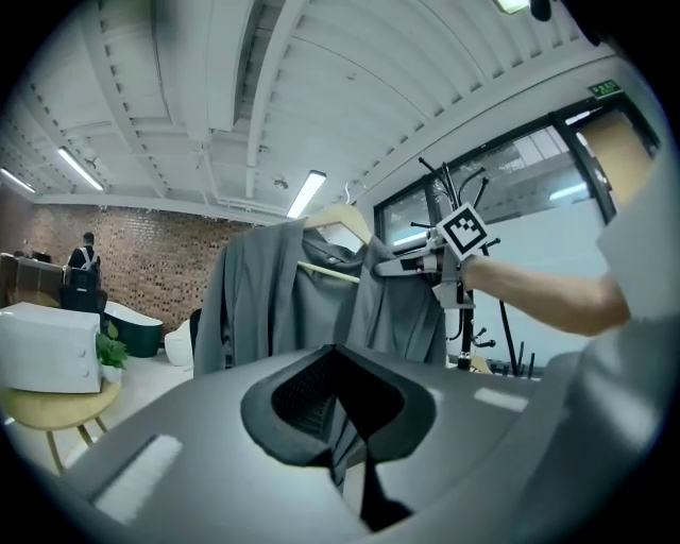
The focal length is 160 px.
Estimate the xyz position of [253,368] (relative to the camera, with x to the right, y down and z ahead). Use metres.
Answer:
(-0.047, 0.056, 0.077)

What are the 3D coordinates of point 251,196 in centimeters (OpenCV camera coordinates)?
(-142.0, -123.4, 235.1)

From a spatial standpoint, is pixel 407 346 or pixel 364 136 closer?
pixel 407 346

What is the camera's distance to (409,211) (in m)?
1.986

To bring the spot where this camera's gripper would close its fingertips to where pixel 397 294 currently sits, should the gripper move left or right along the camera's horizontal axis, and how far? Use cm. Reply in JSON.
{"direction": "right", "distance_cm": 9.8}

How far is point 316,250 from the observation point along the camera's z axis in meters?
0.287

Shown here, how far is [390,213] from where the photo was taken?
2.316 metres

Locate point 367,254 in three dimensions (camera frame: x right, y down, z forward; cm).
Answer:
(5.5, -2.8, 28.5)

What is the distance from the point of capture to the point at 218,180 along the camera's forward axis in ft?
6.469

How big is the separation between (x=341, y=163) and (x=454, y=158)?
1.400 meters

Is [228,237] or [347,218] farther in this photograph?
[228,237]

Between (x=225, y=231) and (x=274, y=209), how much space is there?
3.284 feet

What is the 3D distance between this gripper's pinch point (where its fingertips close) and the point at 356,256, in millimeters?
202

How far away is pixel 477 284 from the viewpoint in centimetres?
19.2

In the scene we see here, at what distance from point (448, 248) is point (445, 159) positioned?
2.032 meters

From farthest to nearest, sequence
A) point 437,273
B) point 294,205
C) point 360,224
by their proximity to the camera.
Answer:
point 294,205, point 360,224, point 437,273

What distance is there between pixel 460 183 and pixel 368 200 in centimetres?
134.4

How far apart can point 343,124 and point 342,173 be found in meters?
0.797

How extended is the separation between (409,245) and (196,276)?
10.986 ft

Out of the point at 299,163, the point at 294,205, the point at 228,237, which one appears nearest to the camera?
the point at 299,163

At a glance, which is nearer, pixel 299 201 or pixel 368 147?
pixel 368 147

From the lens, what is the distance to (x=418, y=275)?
0.852ft

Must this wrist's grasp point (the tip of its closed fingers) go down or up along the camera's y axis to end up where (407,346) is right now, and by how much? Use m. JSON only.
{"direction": "down", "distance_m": 0.078}

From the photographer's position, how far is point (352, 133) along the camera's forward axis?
146.5cm

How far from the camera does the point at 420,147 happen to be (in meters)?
1.365

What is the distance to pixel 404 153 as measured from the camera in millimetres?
1547

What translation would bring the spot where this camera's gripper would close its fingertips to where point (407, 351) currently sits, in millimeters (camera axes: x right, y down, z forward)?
(113, 86, 135)
